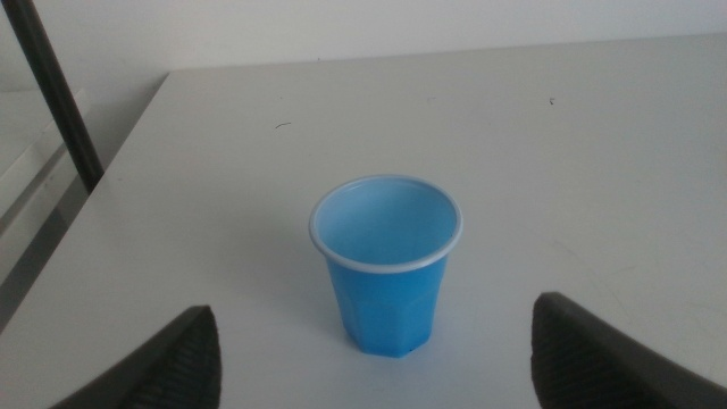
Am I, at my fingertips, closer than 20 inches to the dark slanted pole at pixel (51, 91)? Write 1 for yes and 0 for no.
1
